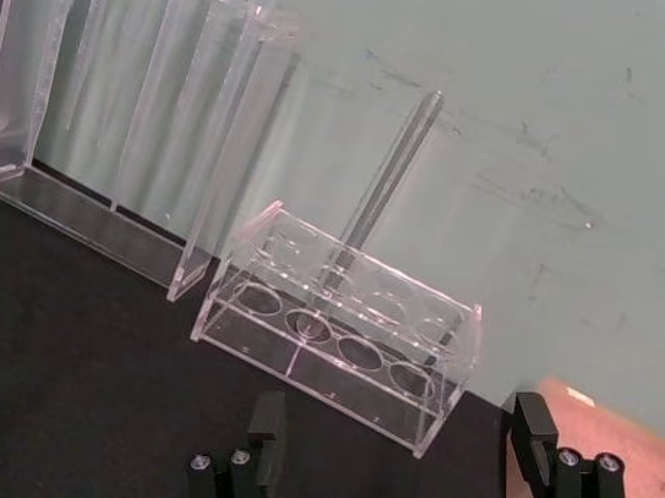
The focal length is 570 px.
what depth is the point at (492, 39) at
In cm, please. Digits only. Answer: 32.8
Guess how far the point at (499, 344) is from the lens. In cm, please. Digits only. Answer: 39.7
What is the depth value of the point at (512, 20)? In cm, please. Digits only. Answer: 32.1
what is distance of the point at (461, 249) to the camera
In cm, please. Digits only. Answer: 38.0
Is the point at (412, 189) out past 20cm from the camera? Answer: Yes
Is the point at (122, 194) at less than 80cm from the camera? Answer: Yes
